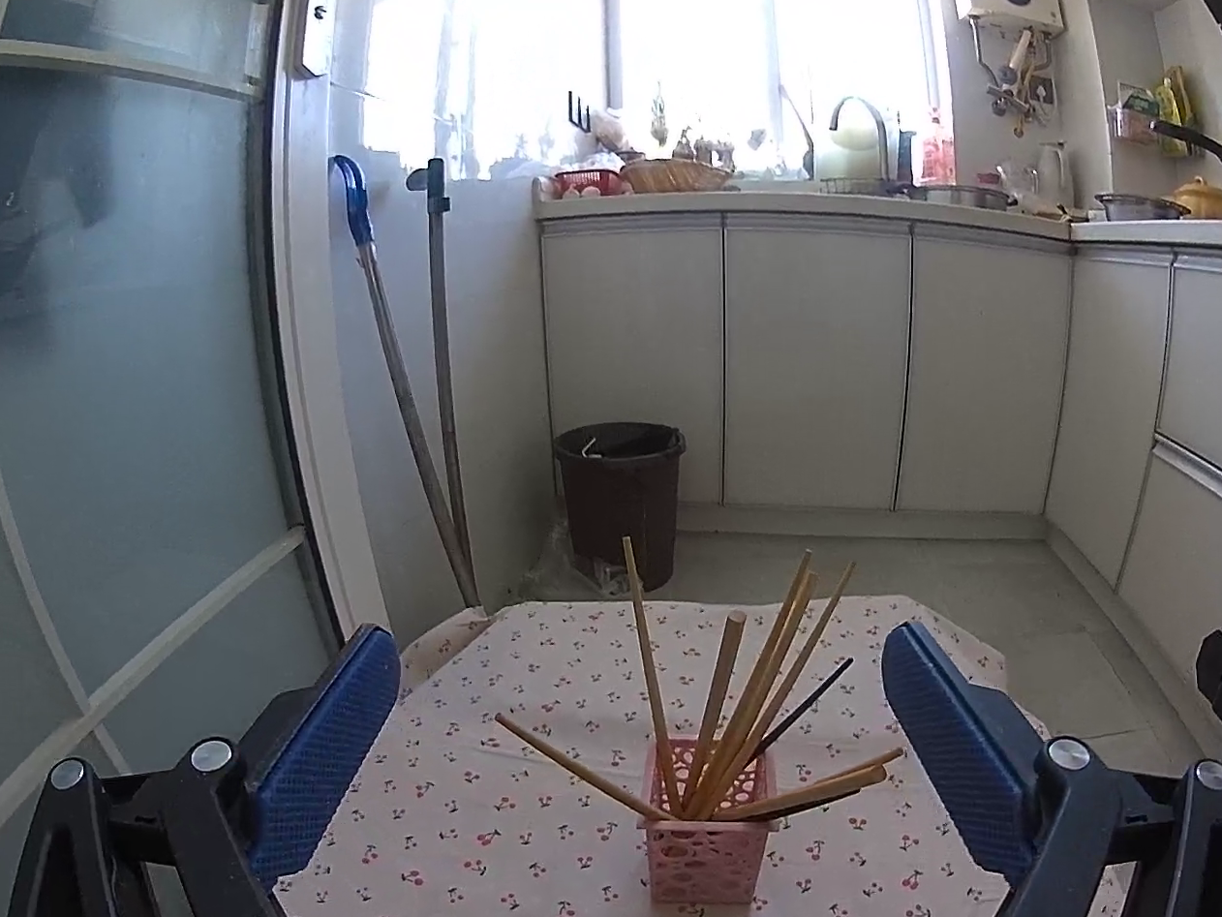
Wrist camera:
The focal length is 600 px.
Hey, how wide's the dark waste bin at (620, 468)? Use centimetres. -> Best guess: 21.8 cm.
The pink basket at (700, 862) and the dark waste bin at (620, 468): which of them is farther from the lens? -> The dark waste bin, it's more distant.
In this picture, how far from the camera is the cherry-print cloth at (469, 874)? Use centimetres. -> The camera is 33.2 cm from the cherry-print cloth at (469, 874).
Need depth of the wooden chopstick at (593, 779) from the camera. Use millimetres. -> Estimated at 257 mm.
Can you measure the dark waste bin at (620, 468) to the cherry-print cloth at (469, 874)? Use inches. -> About 31.3 in.
